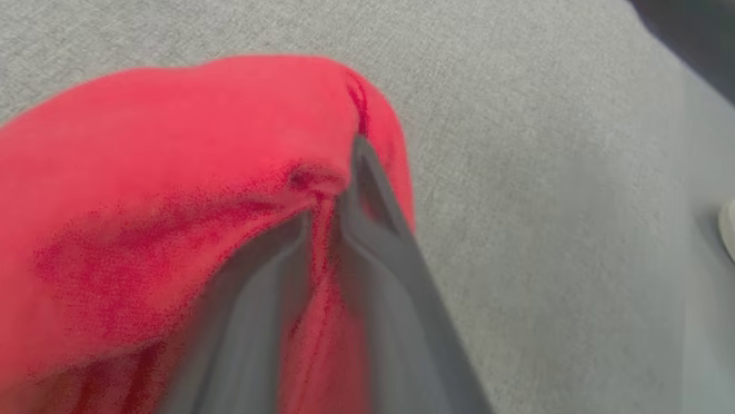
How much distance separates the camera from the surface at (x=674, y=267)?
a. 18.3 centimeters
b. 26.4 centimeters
b. 26.4 centimeters
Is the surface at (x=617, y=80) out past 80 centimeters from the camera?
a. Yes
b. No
b. No
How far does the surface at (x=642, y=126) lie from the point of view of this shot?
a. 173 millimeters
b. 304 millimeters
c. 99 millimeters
b. 304 millimeters
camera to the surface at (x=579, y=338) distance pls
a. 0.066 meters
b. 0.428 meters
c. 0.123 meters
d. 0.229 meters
d. 0.229 meters
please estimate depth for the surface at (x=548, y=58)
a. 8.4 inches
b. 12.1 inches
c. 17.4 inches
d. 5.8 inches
b. 12.1 inches
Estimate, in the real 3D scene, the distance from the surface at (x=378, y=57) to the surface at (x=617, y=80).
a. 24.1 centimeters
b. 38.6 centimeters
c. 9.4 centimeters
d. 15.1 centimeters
d. 15.1 centimeters
